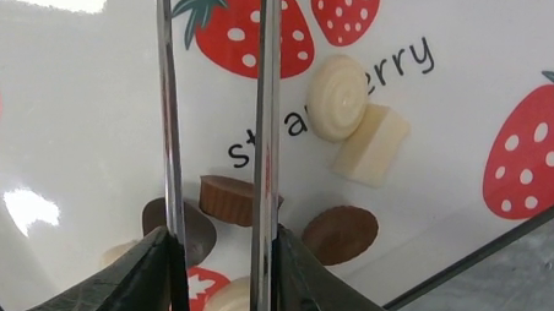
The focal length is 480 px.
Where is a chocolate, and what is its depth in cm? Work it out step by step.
Position in the image: (343, 232)
Endpoints: (327, 211), (356, 255)
Size in the image = √((356 - 327)² + (255 - 211)²) = 53 px
Physical size ≈ 2.4 cm
Depth = focal length × physical size / size in the image = 480 × 2.4 / 53 = 21.7 cm
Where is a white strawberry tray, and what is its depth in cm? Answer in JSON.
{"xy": [3, 89], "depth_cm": 20.1}
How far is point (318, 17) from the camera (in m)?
0.215
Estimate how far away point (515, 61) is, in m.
0.234
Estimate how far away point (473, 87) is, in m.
0.233
